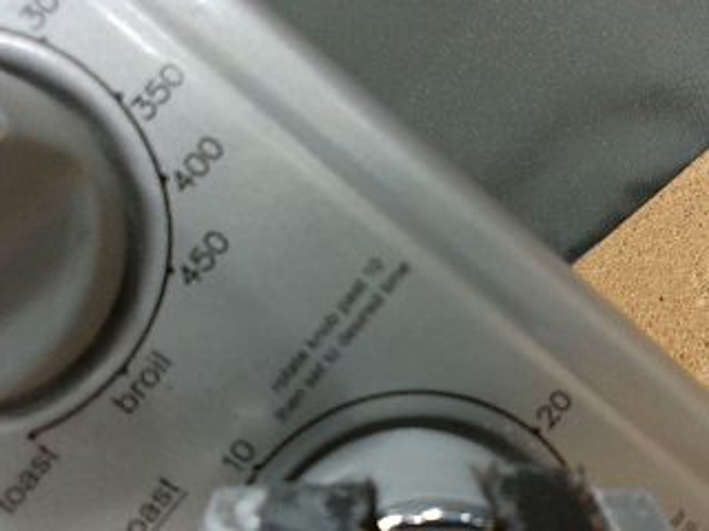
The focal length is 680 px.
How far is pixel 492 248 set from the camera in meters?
0.074

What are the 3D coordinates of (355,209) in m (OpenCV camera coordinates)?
(-0.001, -0.006, 0.072)

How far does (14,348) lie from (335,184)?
35mm

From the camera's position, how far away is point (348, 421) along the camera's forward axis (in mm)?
74

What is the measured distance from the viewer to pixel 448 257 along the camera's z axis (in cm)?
7.3

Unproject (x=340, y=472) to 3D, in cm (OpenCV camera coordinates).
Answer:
(-0.3, 2.2, 7.2)

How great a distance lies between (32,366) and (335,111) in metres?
0.039

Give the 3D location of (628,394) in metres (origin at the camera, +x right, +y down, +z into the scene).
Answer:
(0.030, 0.015, 0.077)

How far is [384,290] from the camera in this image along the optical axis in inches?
2.86

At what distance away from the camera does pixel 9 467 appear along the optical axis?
0.231ft

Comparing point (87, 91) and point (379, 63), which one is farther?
point (379, 63)

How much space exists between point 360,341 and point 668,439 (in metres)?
0.038

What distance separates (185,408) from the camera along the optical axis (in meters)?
0.071

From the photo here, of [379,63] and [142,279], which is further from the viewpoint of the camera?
[379,63]

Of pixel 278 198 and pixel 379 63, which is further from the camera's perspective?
pixel 379 63

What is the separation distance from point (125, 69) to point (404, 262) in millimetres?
35

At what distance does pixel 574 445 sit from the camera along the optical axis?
7.7 centimetres

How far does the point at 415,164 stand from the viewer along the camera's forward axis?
73 millimetres

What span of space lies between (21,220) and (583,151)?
31.3cm

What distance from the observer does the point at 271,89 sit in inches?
2.78

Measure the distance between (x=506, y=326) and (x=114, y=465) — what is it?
0.145ft
